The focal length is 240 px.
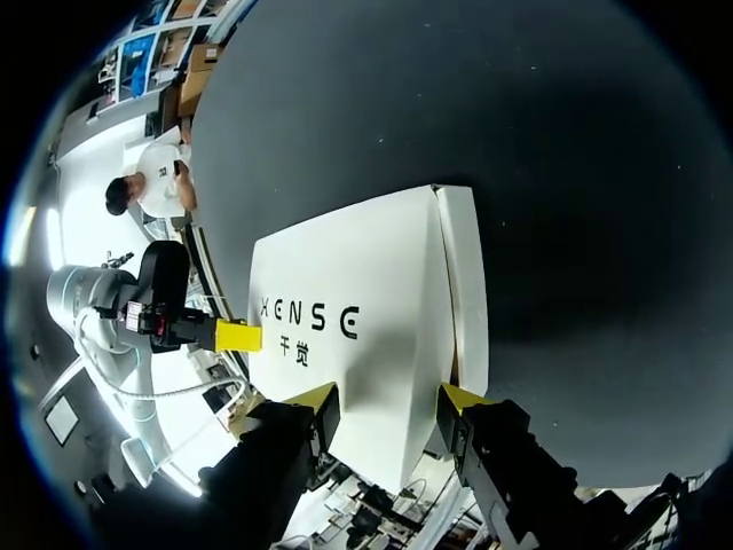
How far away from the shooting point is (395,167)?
0.137 meters

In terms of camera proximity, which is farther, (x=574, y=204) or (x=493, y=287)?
(x=493, y=287)

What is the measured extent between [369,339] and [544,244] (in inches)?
4.01

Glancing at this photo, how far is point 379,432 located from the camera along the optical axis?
10.5 centimetres

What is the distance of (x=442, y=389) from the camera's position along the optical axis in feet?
0.327

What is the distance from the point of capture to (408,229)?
0.106 meters

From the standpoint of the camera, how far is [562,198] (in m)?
0.087

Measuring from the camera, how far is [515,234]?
0.111 meters

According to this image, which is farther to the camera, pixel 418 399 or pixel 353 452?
pixel 353 452

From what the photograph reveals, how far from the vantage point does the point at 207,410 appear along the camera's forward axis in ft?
7.684

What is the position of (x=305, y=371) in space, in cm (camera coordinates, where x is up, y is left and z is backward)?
(-5.2, 5.2, -14.8)

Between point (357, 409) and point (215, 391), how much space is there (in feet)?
11.160

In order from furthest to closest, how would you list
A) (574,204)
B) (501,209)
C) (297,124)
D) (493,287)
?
(297,124), (493,287), (501,209), (574,204)

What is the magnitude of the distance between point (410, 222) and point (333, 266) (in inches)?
1.95

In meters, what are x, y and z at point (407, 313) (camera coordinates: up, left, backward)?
(-0.009, -0.010, -0.102)

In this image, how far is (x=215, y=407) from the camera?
2.317m

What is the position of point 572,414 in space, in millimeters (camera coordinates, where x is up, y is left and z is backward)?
(-90, -140, -121)

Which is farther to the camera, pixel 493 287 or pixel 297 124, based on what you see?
pixel 297 124

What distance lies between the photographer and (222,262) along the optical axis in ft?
1.540

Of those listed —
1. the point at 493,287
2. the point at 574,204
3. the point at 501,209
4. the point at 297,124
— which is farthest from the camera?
the point at 297,124

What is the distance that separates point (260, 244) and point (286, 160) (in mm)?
91

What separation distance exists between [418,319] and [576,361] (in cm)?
11.1

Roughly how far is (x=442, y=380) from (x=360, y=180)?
0.458 feet
